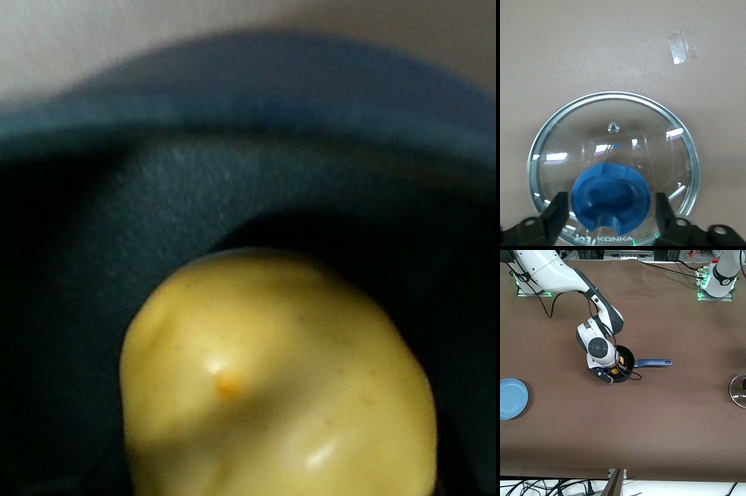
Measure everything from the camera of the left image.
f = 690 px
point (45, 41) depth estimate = 5.7 inches
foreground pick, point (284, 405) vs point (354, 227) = point (284, 405)
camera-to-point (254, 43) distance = 5.0 inches
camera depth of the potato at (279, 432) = 4.1 inches
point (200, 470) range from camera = 4.3 inches
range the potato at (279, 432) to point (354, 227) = 2.0 inches
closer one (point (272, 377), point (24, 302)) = point (272, 377)
